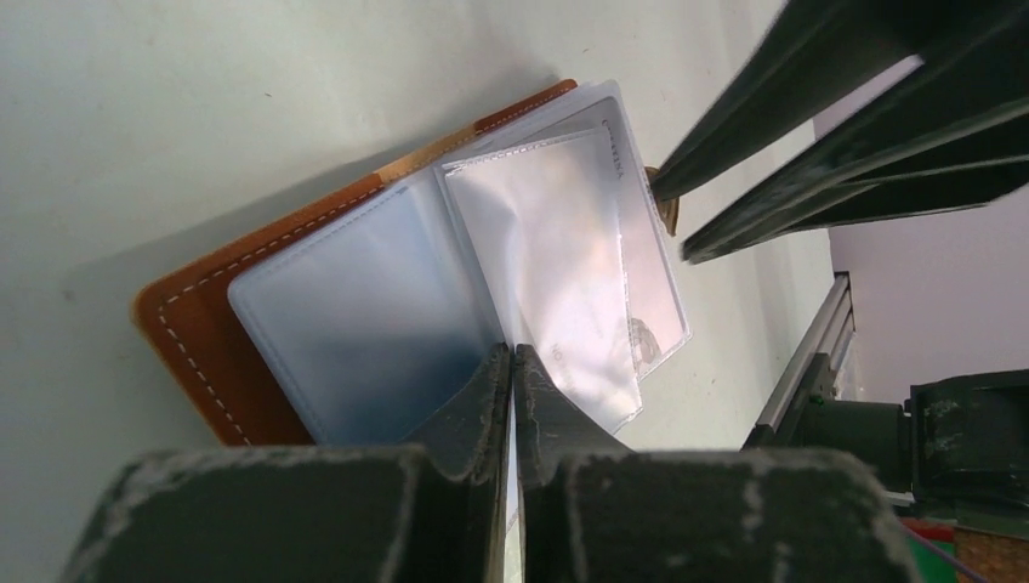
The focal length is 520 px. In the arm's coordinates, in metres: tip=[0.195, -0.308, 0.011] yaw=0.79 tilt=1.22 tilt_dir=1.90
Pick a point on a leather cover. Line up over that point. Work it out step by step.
Leather cover: pixel (187, 322)
Going straight down, the gripper lands at: (491, 355)
Offset right in the image ≈ -0.083 m
Offset up in the image ≈ 0.006 m
Image right, in the arm's axes = (cos(yaw), sin(yaw)) = (cos(0.79), sin(0.79)) = (0.704, 0.710)
Image up, in the arm's axes = (-sin(yaw), cos(yaw)) = (-0.710, 0.704)
Move = offset right × image right + offset up × image up = -0.083 × (0.704, 0.710) + 0.006 × (-0.710, 0.704) = (-0.063, -0.055) m
New position = tip + move = (0.195, -0.308) + (-0.063, -0.055) = (0.132, -0.363) m
Distance to move = √((-0.063)² + (-0.055)²) = 0.084 m
Lined up already (within 0.02 m)? 0.084 ≥ 0.02, so no
